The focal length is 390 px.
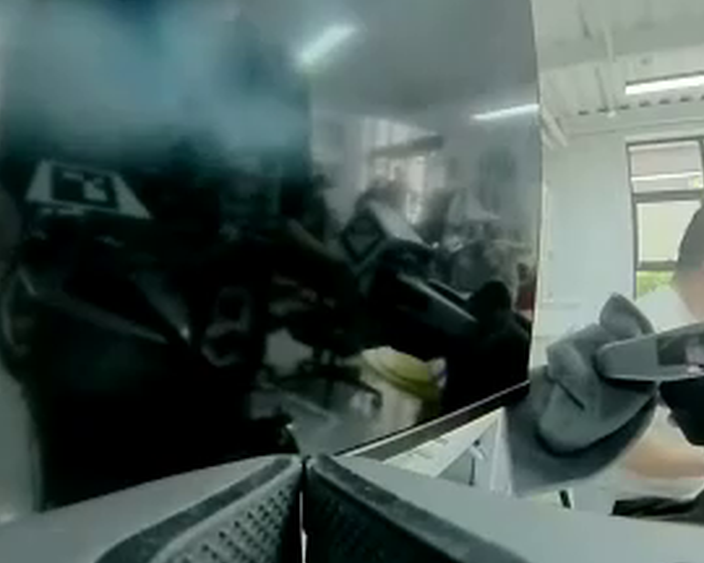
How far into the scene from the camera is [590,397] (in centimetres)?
26.5

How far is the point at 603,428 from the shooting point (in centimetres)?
25.7

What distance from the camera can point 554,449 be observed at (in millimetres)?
280

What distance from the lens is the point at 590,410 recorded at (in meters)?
0.264

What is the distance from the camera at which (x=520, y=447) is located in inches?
11.57

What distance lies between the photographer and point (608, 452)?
0.263 m

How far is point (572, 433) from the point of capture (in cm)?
27.0

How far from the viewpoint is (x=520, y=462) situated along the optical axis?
288 mm
